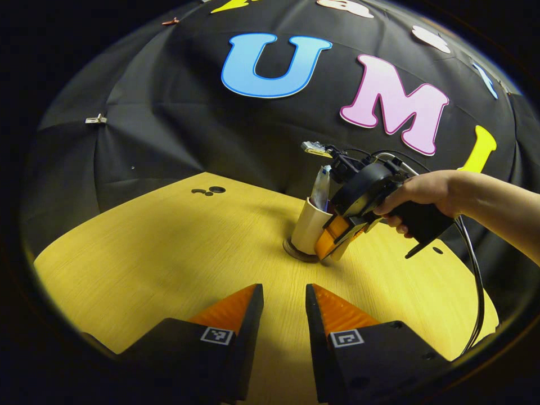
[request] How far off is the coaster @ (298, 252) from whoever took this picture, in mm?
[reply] 332 millimetres
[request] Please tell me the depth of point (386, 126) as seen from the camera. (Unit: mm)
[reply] 407 millimetres
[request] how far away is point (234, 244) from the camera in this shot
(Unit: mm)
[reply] 334 millimetres
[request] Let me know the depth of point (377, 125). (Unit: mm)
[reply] 415 millimetres
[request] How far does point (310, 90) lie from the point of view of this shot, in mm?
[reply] 412 millimetres
